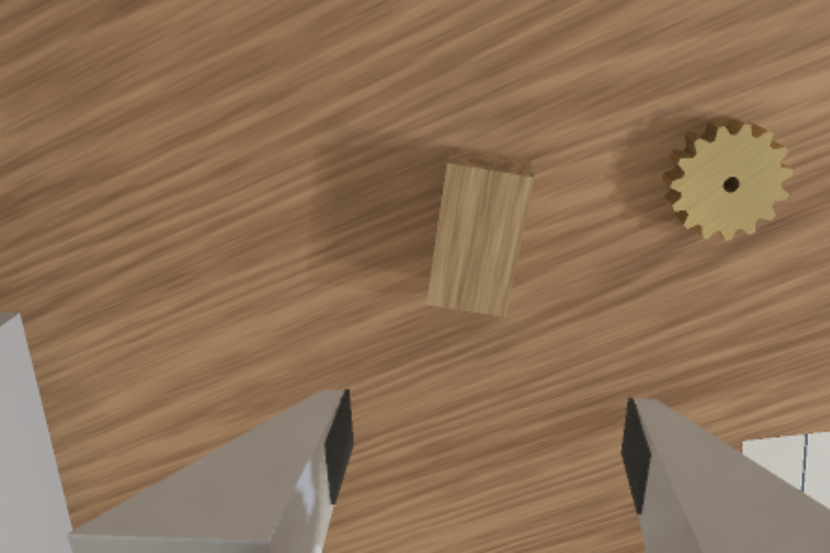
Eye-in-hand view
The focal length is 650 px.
[request] Before grasping the gear, does the gripper need to go left? True or false?
[reply] false
[request] What's the planar correction from the current tool axis to the block (inches)? Use signs: + is left and up.
[reply] (0.2, 0.5)
[request] Relative to where the hand is now, is the point at (360, 151) left or right?
[reply] left
[request] lateral/vertical alignment correction for the point at (231, 229)
Measure in inches. Count left and up as positive.
[reply] (4.2, 0.1)
[request] How deep is the gear relative to the fingertips, in the gripper's pointing direction (inches)?
[reply] 4.5
